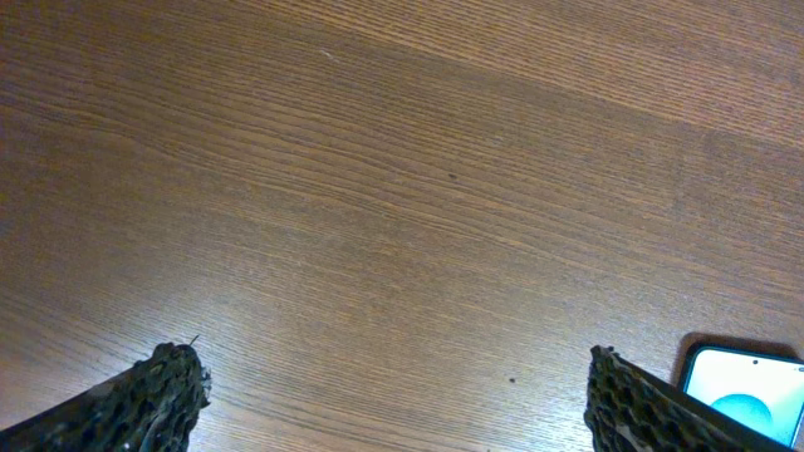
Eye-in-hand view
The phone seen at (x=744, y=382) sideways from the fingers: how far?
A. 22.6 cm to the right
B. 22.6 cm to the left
A
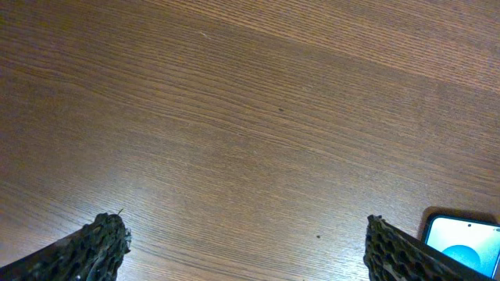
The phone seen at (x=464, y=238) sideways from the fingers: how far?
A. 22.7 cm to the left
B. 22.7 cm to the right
B
